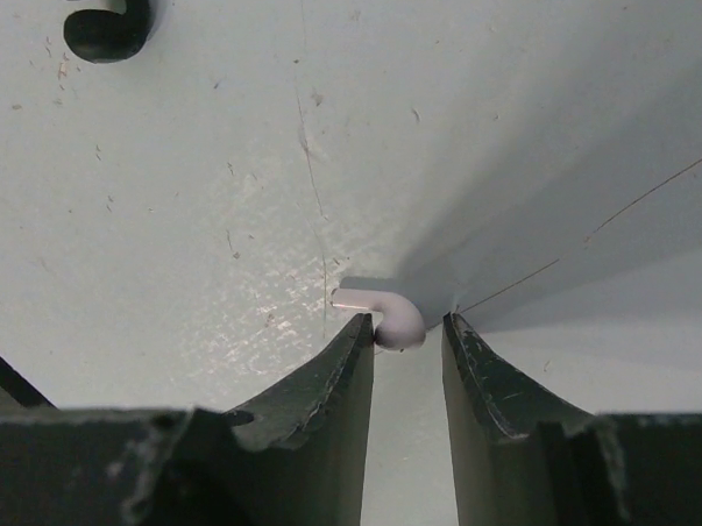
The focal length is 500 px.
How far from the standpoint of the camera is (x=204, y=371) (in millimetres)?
216

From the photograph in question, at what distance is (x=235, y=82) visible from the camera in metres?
0.14

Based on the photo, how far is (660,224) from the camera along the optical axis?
4.26 inches

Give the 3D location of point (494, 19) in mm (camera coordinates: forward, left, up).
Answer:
(103, -30, 51)

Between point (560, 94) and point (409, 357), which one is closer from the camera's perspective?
point (560, 94)

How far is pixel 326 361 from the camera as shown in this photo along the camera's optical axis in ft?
0.34

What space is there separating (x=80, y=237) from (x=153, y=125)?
6.9cm

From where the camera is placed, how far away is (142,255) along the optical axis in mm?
192

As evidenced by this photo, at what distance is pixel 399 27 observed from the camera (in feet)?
0.37

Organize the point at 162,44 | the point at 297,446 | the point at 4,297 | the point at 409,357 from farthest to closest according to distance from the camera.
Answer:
1. the point at 4,297
2. the point at 409,357
3. the point at 162,44
4. the point at 297,446

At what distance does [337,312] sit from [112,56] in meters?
0.09

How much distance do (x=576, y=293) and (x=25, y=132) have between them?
0.612 feet

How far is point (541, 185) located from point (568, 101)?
2.0 cm

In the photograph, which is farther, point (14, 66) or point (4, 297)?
point (4, 297)

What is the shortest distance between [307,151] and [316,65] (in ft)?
0.08

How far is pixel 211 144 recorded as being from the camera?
152mm

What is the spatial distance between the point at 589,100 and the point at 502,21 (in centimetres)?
2.5

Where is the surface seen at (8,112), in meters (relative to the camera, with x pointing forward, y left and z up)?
(0.181, 0.114, 0.051)

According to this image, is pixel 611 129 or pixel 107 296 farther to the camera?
pixel 107 296

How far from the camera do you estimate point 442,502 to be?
0.20m

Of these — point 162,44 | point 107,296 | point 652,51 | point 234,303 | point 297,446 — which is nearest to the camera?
point 297,446

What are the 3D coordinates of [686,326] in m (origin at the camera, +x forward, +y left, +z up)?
(0.117, -0.085, -0.016)

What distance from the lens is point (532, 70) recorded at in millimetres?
104
